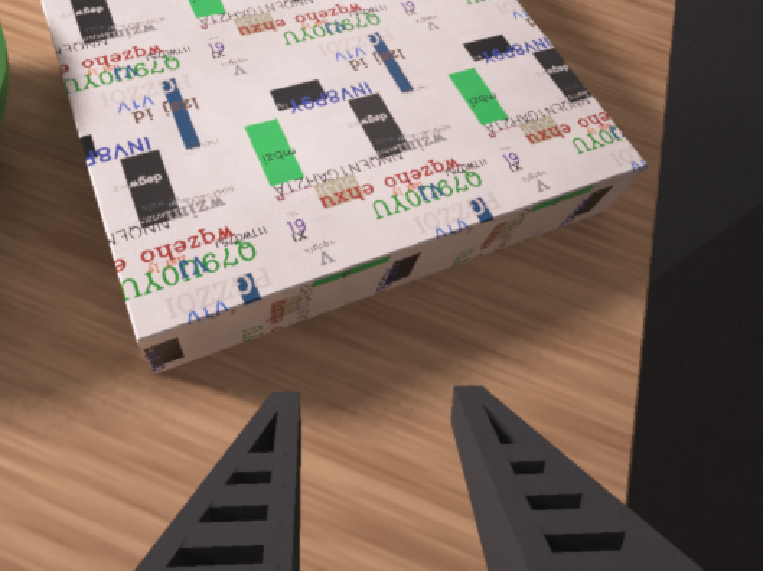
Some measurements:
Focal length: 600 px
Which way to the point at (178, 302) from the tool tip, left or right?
Left
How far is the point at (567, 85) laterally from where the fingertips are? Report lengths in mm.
Right: 109 mm
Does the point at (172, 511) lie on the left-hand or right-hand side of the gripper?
Left
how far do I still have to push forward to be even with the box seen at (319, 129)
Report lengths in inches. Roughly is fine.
7 in
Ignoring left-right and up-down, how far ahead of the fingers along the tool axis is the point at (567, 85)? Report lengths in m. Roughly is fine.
0.20 m
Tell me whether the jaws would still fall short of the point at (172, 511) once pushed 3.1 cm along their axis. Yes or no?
Yes
